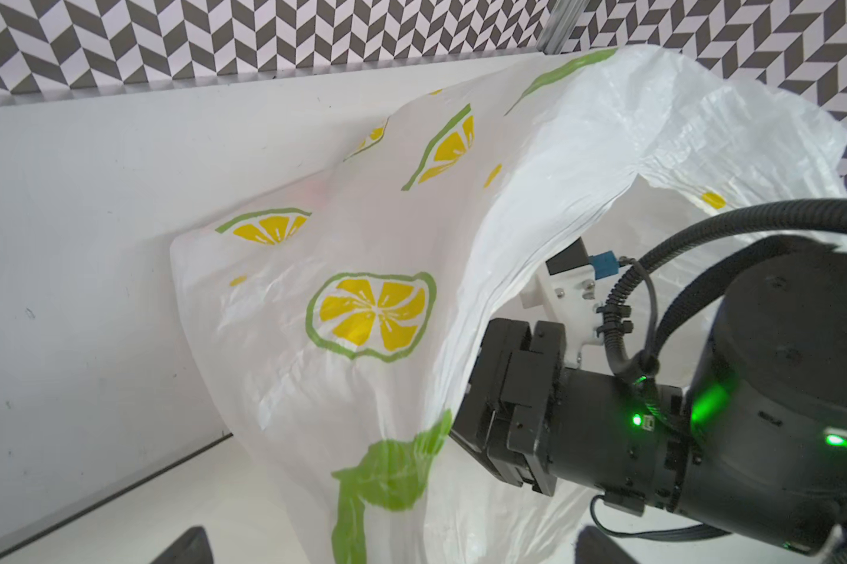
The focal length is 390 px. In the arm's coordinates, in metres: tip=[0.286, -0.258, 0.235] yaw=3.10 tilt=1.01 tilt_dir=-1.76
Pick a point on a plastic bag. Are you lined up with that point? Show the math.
Plastic bag: pixel (344, 286)
Going straight down, the gripper lands at: (363, 553)
Error right in the picture ≈ -0.004 m
Error up in the picture ≈ 0.105 m
Picture right, in the arm's axes = (cos(yaw), sin(yaw)) = (cos(3.10), sin(3.10)) = (-0.999, 0.042)
Picture up, in the arm's axes = (-sin(yaw), cos(yaw)) = (-0.042, -0.999)
Move = error right · picture right + error up · picture up = -0.004 · (-0.999, 0.042) + 0.105 · (-0.042, -0.999) = (0.000, -0.105) m
New position = tip + move = (0.286, -0.258) + (0.000, -0.105) = (0.286, -0.363) m
Distance to move = √(0.000² + (-0.105)²) = 0.105 m
Lined up (within 0.02 m)? 0.105 ≥ 0.02, so no
